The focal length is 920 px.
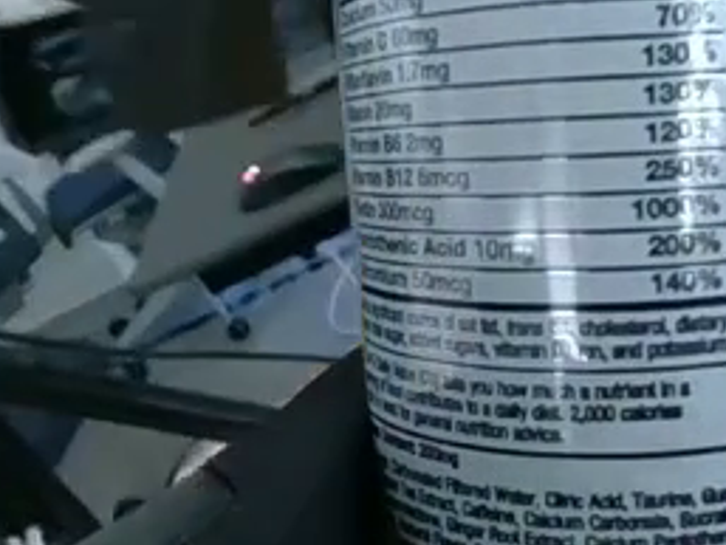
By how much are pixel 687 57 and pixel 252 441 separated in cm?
4.9

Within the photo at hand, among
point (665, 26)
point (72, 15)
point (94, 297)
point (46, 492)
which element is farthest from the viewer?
point (94, 297)

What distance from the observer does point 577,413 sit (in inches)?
2.80

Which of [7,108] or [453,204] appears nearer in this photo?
[453,204]

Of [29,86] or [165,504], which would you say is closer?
[165,504]

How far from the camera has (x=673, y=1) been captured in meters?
0.066

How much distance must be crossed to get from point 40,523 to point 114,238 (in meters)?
2.356

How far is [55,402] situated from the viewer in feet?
1.920

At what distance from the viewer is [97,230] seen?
2.902 m

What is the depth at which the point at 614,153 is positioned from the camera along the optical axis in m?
0.068

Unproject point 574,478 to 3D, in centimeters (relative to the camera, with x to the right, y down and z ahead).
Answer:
(1.7, 1.6, 7.2)

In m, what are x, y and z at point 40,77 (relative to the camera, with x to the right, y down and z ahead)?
(-0.059, -0.037, 0.188)

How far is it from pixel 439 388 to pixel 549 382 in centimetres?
1.0

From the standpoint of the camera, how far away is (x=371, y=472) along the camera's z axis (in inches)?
3.30

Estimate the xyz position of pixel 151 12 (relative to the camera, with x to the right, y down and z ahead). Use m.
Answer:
(-0.035, -0.045, 0.165)

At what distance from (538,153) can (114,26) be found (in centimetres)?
11.9

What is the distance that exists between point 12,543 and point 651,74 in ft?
2.033

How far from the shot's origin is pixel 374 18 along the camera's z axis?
0.079m

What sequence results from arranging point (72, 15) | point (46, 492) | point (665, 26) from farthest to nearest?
point (46, 492)
point (72, 15)
point (665, 26)

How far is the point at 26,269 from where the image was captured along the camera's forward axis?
2.913 metres

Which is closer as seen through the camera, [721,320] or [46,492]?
[721,320]

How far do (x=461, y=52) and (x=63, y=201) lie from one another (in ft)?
9.804

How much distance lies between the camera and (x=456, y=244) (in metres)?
0.075
